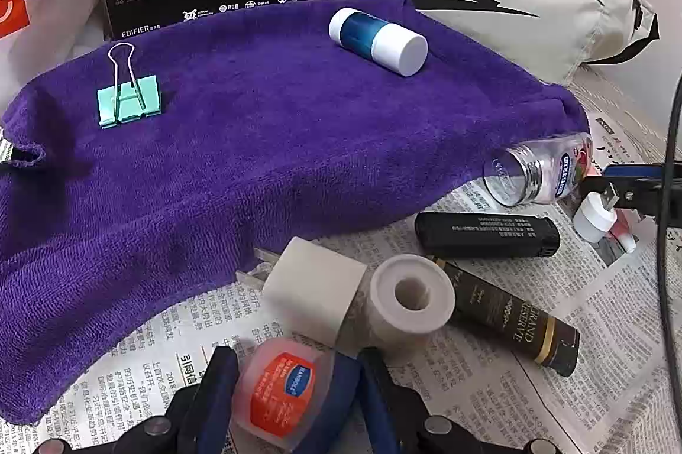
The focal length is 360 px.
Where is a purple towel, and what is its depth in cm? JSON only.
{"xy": [280, 136], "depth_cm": 19.1}
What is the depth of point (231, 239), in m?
0.130
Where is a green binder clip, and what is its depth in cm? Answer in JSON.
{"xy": [122, 104], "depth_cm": 19.7}
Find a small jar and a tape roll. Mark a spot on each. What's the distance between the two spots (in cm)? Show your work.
Small jar: at (533, 170), depth ~ 14.8 cm
Tape roll: at (411, 298), depth ~ 11.7 cm
Difference in the image plane ~ 9.8 cm
Depth difference = 14.8 - 11.7 = 3.1 cm
Distance = sqrt(difference in the image plane**2 + depth difference**2) = sqrt(9.8**2 + 3.1**2) = 10.3 cm
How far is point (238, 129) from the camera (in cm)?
19.4
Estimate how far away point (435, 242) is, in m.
0.144
